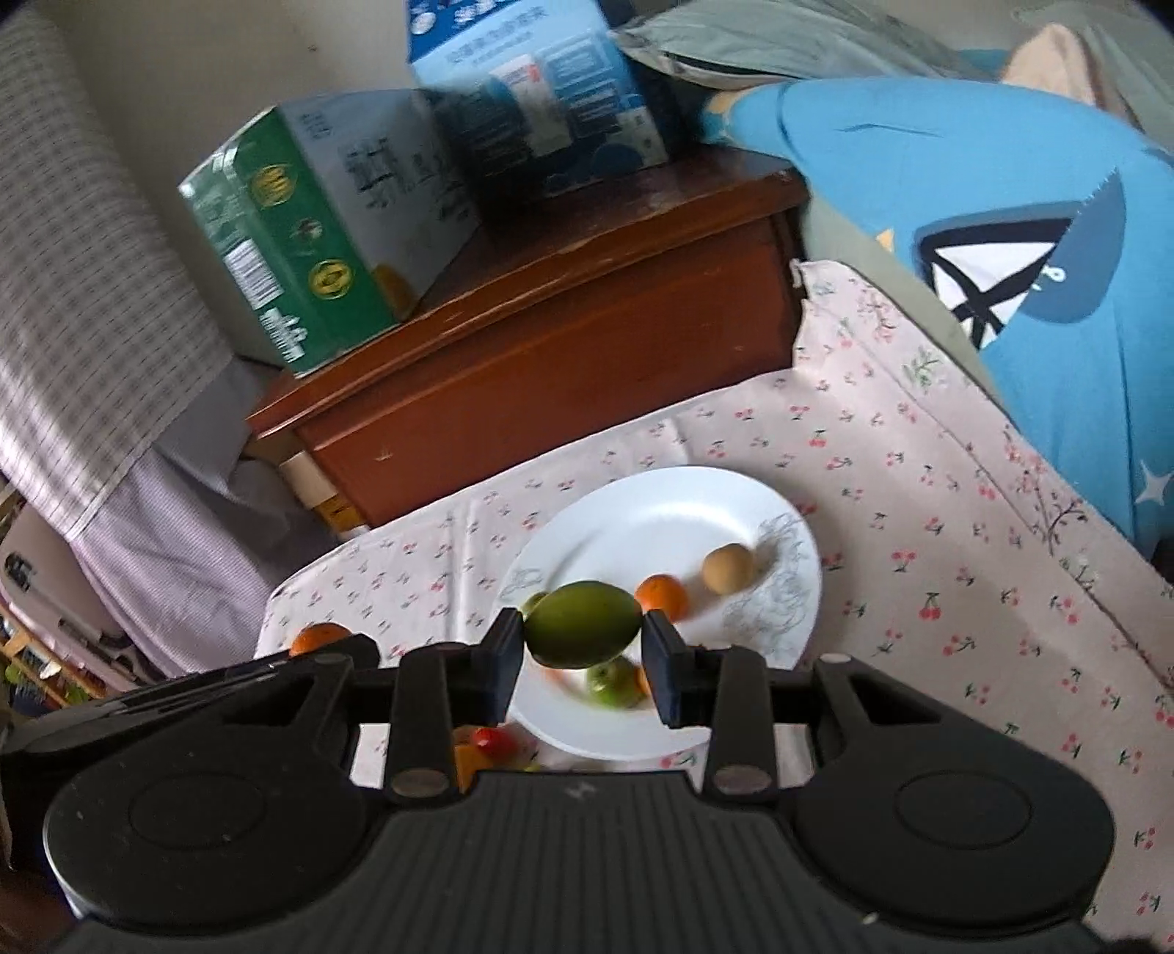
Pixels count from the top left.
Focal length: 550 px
Going from the green apple seen at (614, 685) to the green mango-like fruit seen at (582, 624), what are the camera-frame left/right, up/down and forward/back distances? Use cm.
left: 1.6, up: 6.2, back: 12.5
Is the tan fruit seen at (728, 567) farther from the camera than the green mango-like fruit seen at (582, 624)? Answer farther if so, closer if not.
farther
In terms of width, is the tan fruit seen at (728, 567) larger than 2 cm? True or false?
True
